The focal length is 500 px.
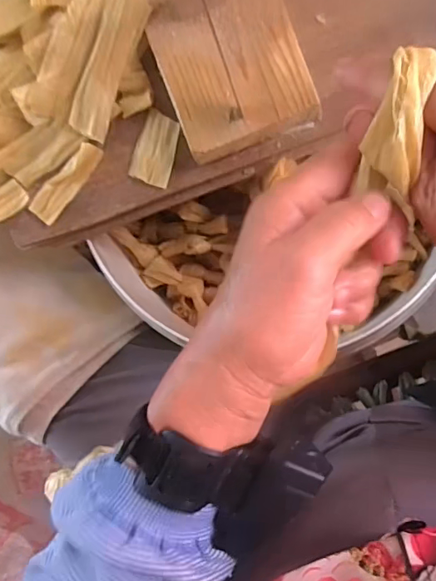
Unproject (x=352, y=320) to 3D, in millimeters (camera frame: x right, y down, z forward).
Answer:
(68, 16, 246)

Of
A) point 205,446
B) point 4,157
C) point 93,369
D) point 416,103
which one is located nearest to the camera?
point 416,103

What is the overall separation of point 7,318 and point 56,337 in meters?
0.038

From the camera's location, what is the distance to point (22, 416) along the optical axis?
0.412 m

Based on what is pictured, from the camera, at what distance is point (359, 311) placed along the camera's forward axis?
244mm

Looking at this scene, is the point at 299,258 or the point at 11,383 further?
the point at 11,383

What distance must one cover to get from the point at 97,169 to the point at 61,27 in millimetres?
86

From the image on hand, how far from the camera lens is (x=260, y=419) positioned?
249 millimetres

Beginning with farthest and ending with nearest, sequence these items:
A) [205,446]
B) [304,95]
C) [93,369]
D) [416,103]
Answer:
1. [93,369]
2. [304,95]
3. [205,446]
4. [416,103]

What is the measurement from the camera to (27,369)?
1.356 ft

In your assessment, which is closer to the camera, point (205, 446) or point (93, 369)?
point (205, 446)

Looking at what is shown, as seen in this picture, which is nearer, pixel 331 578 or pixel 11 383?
pixel 331 578

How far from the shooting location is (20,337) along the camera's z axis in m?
0.415

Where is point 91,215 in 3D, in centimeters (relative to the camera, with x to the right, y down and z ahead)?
(-8.5, -4.9, 37.5)

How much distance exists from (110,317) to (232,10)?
0.239 meters

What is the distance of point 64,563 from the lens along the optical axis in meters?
0.245

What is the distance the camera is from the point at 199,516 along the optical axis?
0.832ft

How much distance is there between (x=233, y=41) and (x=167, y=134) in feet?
0.236

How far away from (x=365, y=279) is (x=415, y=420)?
14.7cm

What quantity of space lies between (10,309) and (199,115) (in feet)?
0.686

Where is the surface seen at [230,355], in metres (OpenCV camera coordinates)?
(0.006, 0.028, 0.212)

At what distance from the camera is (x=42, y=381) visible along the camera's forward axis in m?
0.410

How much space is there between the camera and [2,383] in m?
0.414
